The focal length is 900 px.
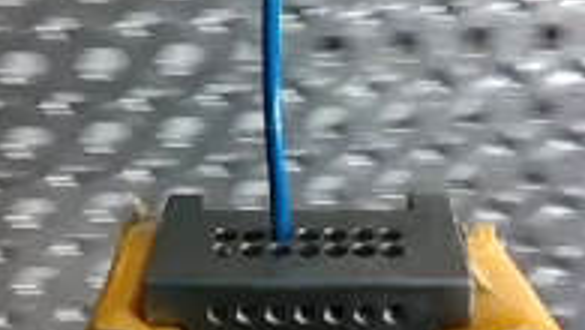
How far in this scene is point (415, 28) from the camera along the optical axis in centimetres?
23.9

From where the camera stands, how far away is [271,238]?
12.3cm

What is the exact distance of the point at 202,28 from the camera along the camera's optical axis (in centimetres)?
23.1

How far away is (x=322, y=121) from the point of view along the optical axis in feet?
0.80

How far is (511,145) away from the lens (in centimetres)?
25.5

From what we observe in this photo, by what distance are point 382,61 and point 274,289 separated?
136mm

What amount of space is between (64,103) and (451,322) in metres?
0.14

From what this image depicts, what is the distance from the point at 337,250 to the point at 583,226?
0.550ft

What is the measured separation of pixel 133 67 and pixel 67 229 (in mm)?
49

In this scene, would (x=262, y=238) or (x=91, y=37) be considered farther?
(x=91, y=37)

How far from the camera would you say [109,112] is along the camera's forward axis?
9.25 inches

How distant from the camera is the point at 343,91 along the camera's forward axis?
24.2cm

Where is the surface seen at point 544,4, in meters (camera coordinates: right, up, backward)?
(0.068, 0.043, -0.242)

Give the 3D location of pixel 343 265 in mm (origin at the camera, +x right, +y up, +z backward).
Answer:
(7, -13, -118)

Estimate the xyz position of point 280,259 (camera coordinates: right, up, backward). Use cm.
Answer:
(-0.2, -1.2, -11.9)

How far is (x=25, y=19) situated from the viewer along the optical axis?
0.22m

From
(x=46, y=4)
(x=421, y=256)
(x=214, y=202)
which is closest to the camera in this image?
(x=421, y=256)

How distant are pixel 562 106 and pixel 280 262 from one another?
0.16m

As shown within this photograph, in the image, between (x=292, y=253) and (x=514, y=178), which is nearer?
(x=292, y=253)

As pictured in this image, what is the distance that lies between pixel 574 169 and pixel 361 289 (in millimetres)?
164

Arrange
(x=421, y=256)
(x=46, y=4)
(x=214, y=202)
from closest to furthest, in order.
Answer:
(x=421, y=256) < (x=46, y=4) < (x=214, y=202)

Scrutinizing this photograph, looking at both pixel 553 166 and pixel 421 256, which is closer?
pixel 421 256

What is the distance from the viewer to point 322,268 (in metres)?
0.12
